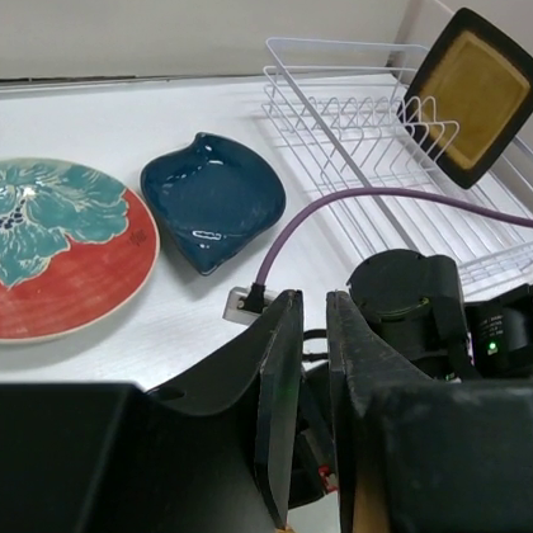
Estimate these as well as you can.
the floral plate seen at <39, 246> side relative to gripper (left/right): left
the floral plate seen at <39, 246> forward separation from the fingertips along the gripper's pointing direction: 206 mm
